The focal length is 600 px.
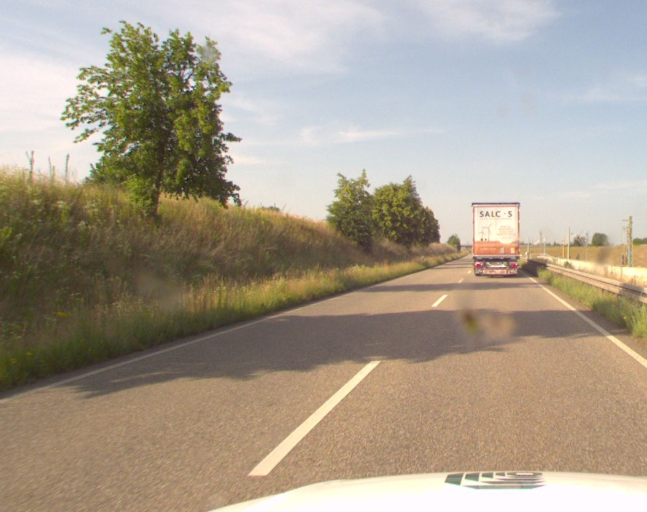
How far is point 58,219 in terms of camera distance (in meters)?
18.2

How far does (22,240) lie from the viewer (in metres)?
15.8

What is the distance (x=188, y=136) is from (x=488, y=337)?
1399 centimetres

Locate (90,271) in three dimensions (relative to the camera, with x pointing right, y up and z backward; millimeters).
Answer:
(-5216, -352, -16338)

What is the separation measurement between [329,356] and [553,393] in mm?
3885

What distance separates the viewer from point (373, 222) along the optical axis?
50697 mm

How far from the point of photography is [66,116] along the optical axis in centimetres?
2291

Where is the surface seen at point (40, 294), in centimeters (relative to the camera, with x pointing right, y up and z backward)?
(-555, -78, -1454)

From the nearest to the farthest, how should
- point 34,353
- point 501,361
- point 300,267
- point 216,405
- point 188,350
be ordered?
point 216,405 → point 501,361 → point 34,353 → point 188,350 → point 300,267

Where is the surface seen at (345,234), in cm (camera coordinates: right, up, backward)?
(226, 170, -4874)

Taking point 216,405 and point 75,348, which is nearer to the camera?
point 216,405

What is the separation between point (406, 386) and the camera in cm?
661

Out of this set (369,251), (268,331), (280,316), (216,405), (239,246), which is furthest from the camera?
(369,251)

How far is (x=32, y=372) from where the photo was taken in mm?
8540

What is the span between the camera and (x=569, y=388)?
19.9 feet

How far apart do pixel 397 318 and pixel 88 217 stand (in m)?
9.73

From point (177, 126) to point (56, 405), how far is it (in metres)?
14.8

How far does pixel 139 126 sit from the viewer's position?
21.5 m

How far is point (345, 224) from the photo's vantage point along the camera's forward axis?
4876 centimetres

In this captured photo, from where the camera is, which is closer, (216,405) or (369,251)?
(216,405)

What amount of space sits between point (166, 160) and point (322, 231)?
73.3 ft

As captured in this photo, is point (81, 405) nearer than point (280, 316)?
Yes

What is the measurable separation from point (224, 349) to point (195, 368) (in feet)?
5.41
